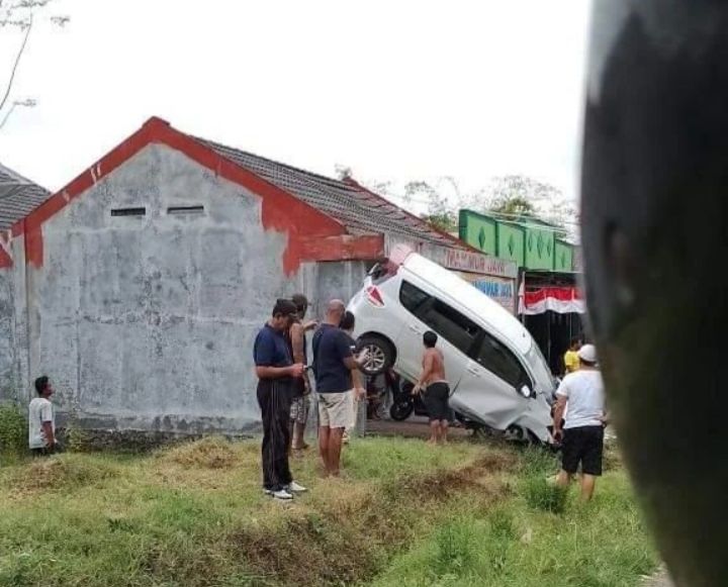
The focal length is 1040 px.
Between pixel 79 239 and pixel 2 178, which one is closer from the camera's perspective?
pixel 79 239

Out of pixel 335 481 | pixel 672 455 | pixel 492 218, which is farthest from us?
pixel 492 218

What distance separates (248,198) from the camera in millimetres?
13422

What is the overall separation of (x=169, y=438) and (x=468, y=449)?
4.51m

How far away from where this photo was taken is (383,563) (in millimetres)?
7641

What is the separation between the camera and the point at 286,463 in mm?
8328

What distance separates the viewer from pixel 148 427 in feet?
46.5

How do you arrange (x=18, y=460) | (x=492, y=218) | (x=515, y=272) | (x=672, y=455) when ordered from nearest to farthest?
(x=672, y=455) → (x=18, y=460) → (x=515, y=272) → (x=492, y=218)

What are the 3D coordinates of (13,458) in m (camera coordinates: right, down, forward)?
(-4.37, 2.06, 12.92)

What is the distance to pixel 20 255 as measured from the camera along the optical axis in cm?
1482

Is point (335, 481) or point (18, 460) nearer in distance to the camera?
point (335, 481)

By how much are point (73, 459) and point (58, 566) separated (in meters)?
2.82

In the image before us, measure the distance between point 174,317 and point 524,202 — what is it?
1309 inches

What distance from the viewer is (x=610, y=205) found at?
0.71 meters

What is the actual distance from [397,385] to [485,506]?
5.71 metres

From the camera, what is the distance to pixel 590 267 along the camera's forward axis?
0.75 m

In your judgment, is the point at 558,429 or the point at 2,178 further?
the point at 2,178

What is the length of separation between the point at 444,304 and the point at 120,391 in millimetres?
4750

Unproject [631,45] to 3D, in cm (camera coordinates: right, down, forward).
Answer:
(17, -16, 68)

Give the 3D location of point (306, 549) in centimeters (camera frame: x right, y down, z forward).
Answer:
(-40, 181, 733)

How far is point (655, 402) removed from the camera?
27.5 inches

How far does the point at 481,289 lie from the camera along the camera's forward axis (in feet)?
55.9

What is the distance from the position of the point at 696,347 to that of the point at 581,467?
8.64 metres
